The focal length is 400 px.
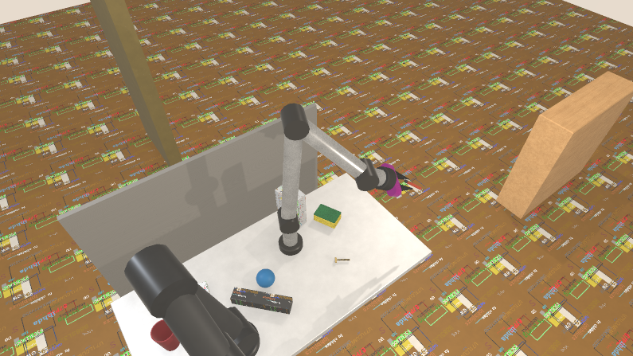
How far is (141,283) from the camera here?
0.76 metres

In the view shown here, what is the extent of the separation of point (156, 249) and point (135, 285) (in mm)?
76

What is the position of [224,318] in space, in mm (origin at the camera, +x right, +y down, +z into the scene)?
(-234, 356, 1008)

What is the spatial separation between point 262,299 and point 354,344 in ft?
2.63

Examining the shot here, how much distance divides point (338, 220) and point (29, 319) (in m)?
1.67

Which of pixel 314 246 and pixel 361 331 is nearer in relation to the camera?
pixel 314 246

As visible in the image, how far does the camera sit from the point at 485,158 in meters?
2.75

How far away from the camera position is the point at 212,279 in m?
1.38

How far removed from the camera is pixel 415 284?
2.09 meters

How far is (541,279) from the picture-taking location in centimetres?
210.3

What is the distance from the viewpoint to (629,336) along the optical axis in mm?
1890

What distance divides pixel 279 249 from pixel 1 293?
1.67 meters

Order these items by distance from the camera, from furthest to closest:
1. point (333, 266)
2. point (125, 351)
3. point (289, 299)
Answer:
point (125, 351) > point (333, 266) > point (289, 299)

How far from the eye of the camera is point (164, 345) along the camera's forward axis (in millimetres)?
1165

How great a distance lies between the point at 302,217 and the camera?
1.50 m

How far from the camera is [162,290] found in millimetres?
738

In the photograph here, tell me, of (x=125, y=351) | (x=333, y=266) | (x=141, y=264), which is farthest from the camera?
(x=125, y=351)

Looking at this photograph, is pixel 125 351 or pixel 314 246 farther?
pixel 125 351

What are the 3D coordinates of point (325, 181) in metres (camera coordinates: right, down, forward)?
(0.059, 0.022, 2.611)

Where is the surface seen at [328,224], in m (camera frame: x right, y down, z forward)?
(0.046, 0.178, 1.520)

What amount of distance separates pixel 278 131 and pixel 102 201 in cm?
69.7

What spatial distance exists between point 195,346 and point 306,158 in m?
1.19

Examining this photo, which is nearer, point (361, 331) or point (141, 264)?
point (141, 264)
